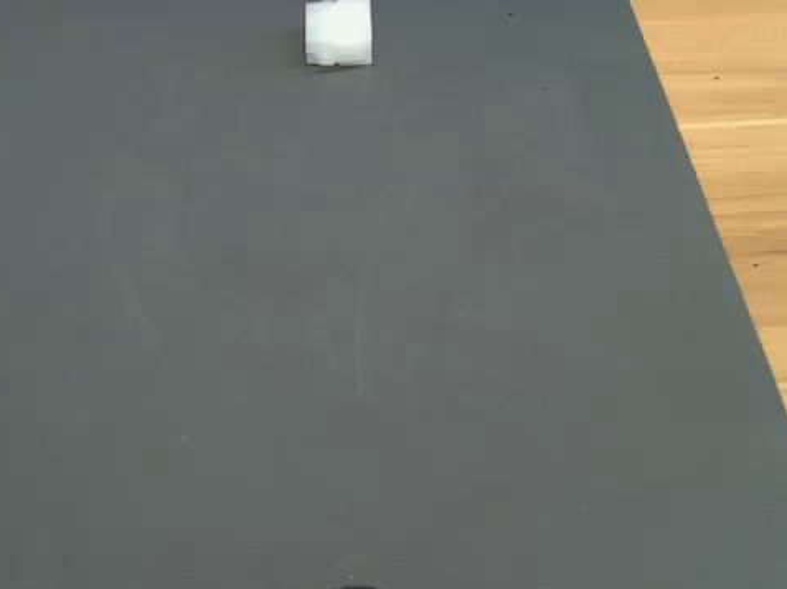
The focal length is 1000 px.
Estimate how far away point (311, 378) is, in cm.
29.8
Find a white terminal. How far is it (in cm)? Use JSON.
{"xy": [330, 33], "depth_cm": 37.9}
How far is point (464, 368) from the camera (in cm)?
29.7
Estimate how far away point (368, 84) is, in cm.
37.4
